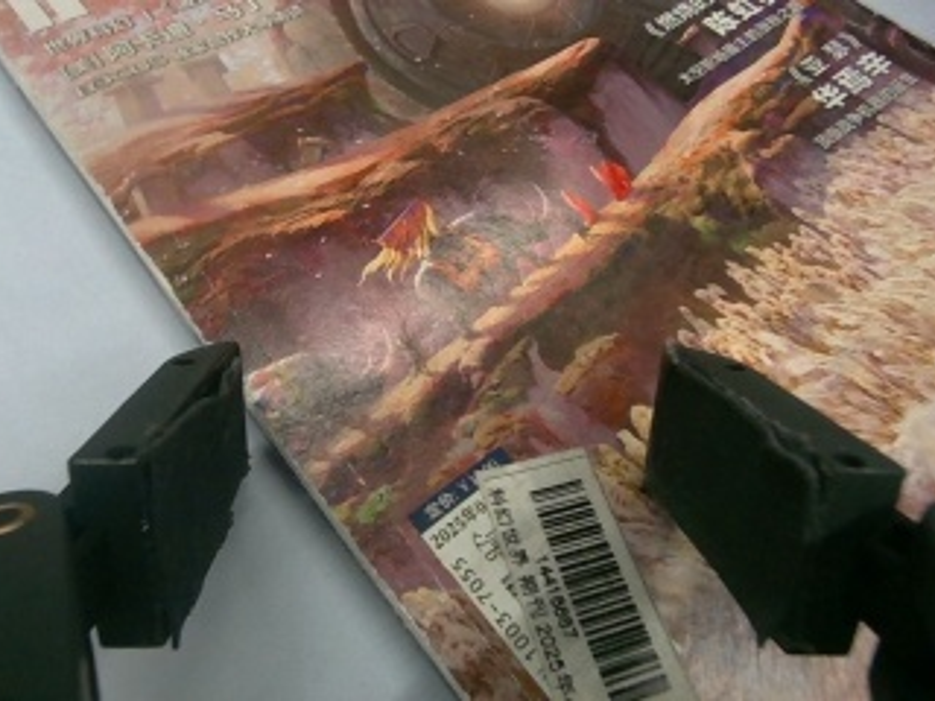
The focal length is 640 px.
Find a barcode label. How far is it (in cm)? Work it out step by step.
Pixel: (562, 576)
Endpoints: (525, 612), (633, 565)
Span in pixels = √((633 - 525)² + (612 - 565)²) = 118 px
Actual span ≈ 1.9 cm
Depth = focal length · actual span / span in pixels = 640 · 1.9 / 118 = 10.3 cm
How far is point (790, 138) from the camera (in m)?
0.15
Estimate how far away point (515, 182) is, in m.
0.14
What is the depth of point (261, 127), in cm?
13.9
